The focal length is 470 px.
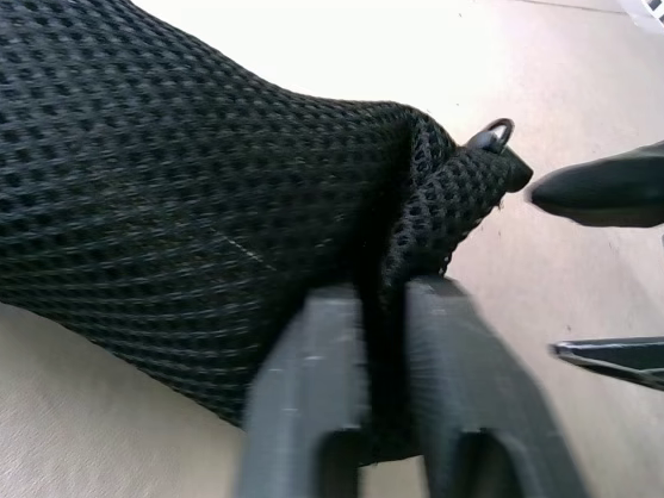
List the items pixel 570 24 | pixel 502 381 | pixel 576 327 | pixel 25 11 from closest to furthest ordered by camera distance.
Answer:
pixel 502 381, pixel 25 11, pixel 576 327, pixel 570 24

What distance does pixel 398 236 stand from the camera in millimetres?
87

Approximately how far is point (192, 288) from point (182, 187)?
0.017 meters

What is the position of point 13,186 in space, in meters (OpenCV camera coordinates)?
(-0.051, -0.010, 0.076)

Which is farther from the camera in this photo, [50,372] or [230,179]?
[50,372]

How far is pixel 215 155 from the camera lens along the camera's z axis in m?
0.079

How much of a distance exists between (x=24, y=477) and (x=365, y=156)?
0.316 ft

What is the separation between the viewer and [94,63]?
0.082 m

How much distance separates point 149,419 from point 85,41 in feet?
0.268

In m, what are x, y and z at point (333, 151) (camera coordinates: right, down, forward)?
(0.000, -0.018, 0.088)

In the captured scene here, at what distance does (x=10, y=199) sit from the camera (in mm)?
76

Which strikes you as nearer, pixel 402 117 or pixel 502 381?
pixel 502 381

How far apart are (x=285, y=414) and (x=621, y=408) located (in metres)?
0.202

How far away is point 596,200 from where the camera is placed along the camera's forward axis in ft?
0.450

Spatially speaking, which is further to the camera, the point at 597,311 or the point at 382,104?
the point at 597,311

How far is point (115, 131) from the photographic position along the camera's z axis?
0.250ft

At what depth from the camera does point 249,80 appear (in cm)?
8.9

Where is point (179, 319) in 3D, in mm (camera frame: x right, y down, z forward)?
(-26, 12, 80)

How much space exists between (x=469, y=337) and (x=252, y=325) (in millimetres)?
35

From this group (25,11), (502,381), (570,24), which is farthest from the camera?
(570,24)

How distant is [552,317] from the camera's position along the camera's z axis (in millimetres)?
209

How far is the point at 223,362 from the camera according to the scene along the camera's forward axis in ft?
0.269

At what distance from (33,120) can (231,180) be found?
33 mm
